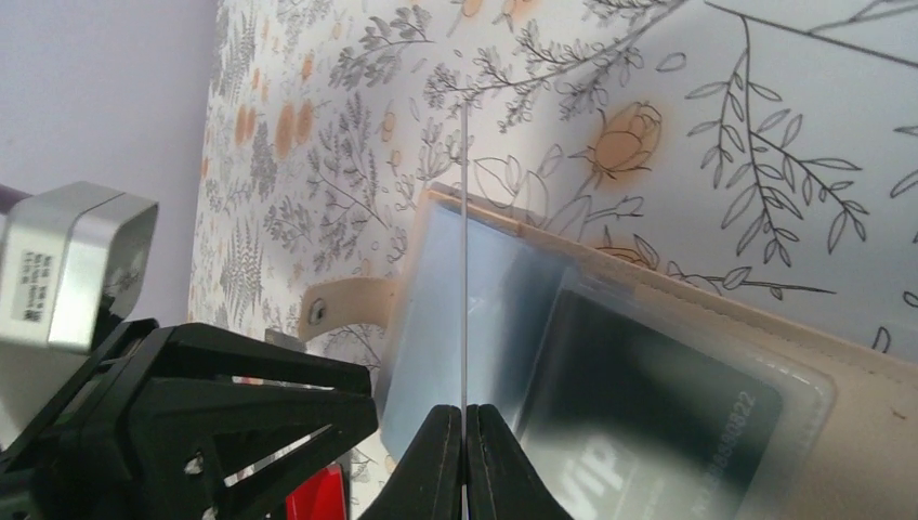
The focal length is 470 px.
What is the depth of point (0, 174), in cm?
53.1
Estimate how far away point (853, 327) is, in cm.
8.0
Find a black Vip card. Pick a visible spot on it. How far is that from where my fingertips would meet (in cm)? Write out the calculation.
Where the fingertips would meet: at (470, 429), depth: about 9.5 cm
Black Vip card: at (648, 421), depth: about 10.0 cm
Forward = object depth - fingertip depth = 10.0 - 9.5 = 0.5 cm
Right of the fingertips: about 3.9 cm
Down from the fingertips: about 0.0 cm
Straight-line distance = sqrt(forward^2 + right^2 + down^2) = sqrt(0.5^2 + 3.9^2 + 0.0^2) = 3.9 cm
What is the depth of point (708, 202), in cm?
10.1
